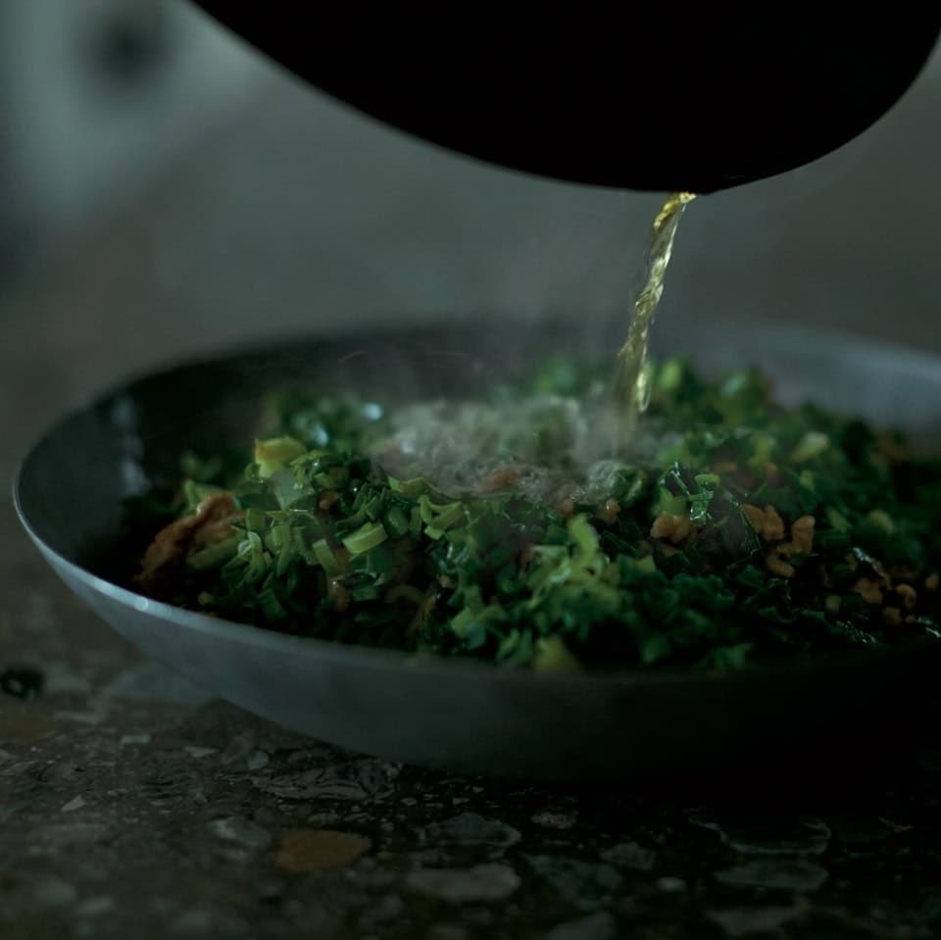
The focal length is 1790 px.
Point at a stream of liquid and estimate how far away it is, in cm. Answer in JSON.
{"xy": [643, 320], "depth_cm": 45.6}
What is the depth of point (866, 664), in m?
0.344
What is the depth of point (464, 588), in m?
0.382
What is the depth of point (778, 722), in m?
0.349
